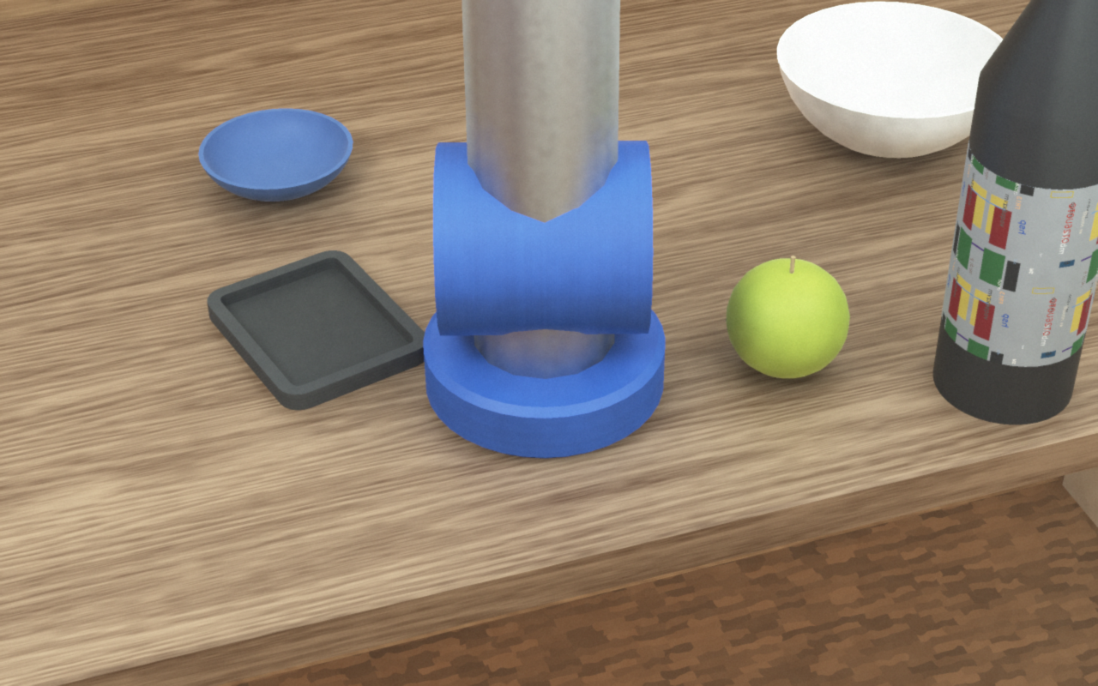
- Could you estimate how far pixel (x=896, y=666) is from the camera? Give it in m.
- approx. 1.9 m
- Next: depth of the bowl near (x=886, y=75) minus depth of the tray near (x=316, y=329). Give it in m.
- approx. 0.2 m
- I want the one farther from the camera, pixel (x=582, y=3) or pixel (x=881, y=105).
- pixel (x=881, y=105)
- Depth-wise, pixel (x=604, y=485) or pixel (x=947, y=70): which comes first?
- pixel (x=604, y=485)
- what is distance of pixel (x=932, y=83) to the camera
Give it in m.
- approx. 1.2 m
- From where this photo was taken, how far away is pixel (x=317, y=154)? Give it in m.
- approx. 1.2 m
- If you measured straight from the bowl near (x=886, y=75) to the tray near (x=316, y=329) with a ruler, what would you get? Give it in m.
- approx. 0.5 m
